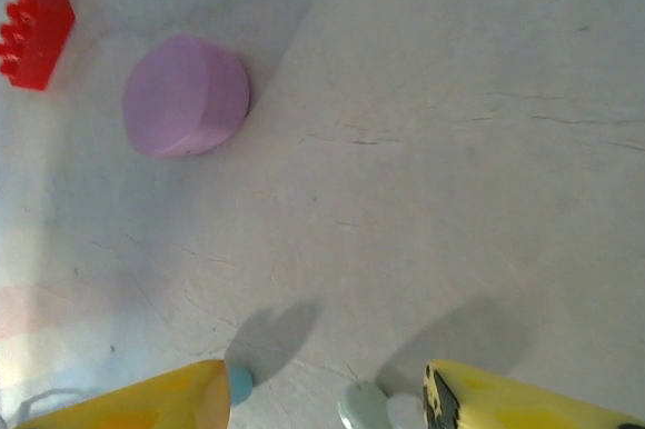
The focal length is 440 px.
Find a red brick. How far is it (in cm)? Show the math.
Pixel: (35, 31)
Edge pixels: (1, 23), (65, 42)
Size in pixels = √((65 - 1)² + (42 - 23)²) = 67 px
Actual size ≈ 3.9 cm
Depth = focal length × actual size / size in pixels = 440 × 3.9 / 67 = 25.6 cm
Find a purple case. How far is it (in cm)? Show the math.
Pixel: (185, 96)
Edge pixels: (186, 36), (186, 153)
Size in pixels = 153 - 36 = 117 px
Actual size ≈ 4.3 cm
Depth = focal length × actual size / size in pixels = 440 × 4.3 / 117 = 16.2 cm
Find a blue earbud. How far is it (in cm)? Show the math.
Pixel: (240, 381)
Edge pixels: (239, 365), (243, 402)
Size in pixels = √((243 - 239)² + (402 - 365)²) = 37 px
Actual size ≈ 1.4 cm
Depth = focal length × actual size / size in pixels = 440 × 1.4 / 37 = 16.6 cm
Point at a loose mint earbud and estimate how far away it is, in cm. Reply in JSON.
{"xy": [365, 415], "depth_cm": 13.3}
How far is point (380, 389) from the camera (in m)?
0.143
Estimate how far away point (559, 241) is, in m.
0.108
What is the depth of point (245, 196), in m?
0.177
